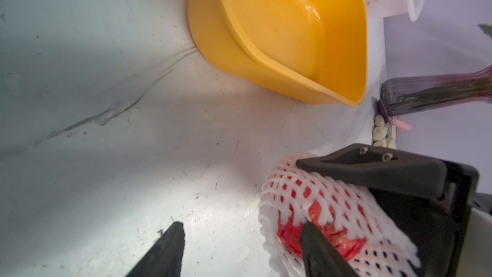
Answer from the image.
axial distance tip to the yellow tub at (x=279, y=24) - 19.8 cm.
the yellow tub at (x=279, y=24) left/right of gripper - Right.
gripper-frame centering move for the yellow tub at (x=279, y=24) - 4.3 cm right, 9.4 cm up.
